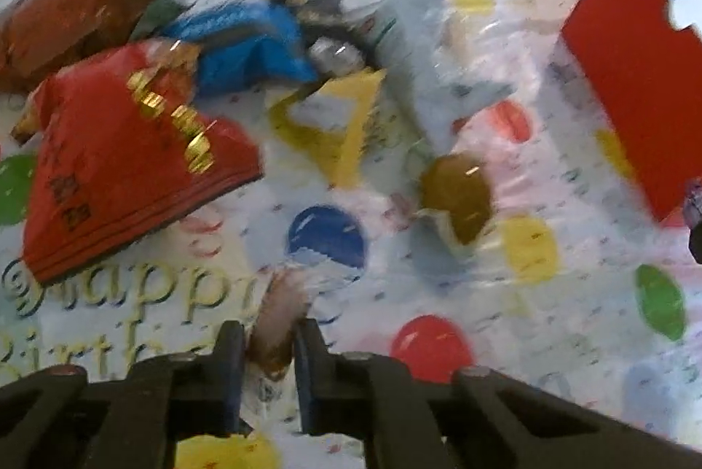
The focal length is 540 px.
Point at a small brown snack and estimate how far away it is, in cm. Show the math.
Pixel: (279, 330)
Edges: (261, 372), (296, 269)
Size in the image = √((296 - 261)² + (372 - 269)²) = 109 px
Real size ≈ 2.6 cm
Depth = focal length × real size / size in the image = 540 × 2.6 / 109 = 12.9 cm
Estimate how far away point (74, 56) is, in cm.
22.9
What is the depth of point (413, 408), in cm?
8.1
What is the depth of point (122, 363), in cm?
20.3
